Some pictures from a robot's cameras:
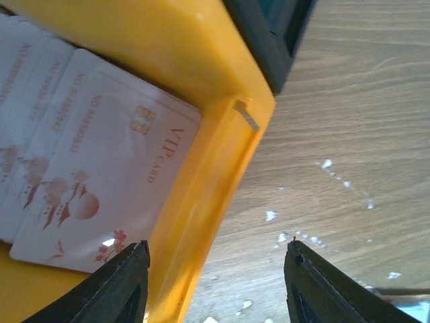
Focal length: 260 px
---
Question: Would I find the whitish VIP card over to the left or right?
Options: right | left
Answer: left

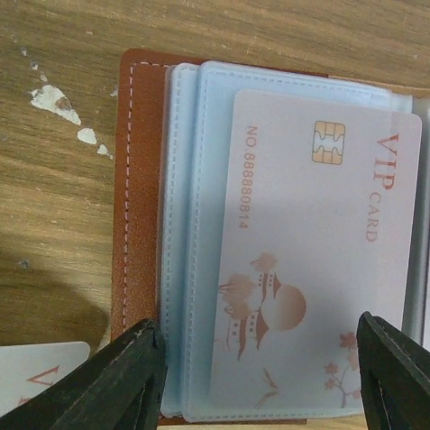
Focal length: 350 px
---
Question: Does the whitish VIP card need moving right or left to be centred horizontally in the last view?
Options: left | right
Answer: left

